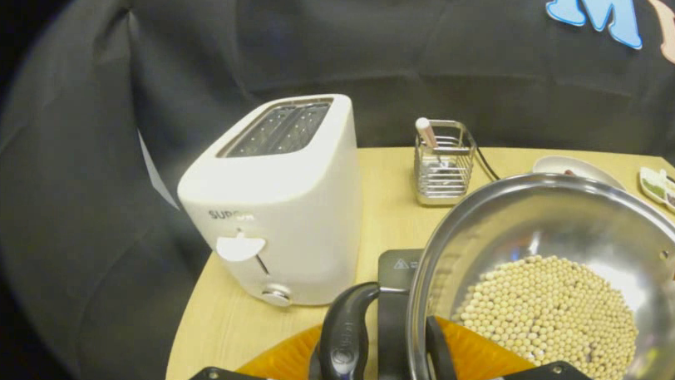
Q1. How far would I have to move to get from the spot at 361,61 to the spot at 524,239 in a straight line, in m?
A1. Estimated: 0.443 meters.

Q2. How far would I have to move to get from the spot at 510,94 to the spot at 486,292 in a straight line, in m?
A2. Estimated: 0.513 meters.

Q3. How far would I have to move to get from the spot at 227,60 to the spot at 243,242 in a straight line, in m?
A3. Estimated: 0.463 meters.

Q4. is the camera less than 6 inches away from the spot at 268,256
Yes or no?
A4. no

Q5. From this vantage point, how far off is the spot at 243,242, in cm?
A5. It's 18.5 centimeters away.

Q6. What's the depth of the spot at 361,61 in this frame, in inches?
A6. The camera is 17.9 inches from the spot at 361,61.

